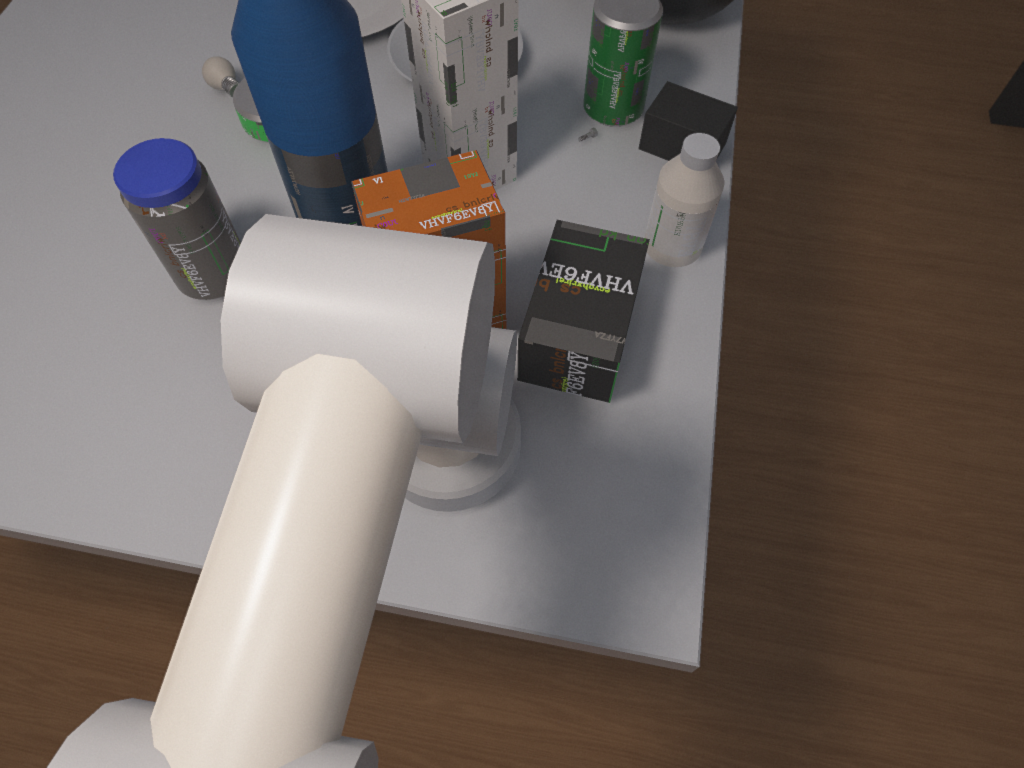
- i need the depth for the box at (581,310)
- 60.8cm
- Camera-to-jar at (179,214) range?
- 59.7cm
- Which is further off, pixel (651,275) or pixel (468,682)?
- pixel (468,682)
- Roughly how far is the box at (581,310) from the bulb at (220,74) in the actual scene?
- 49.7cm
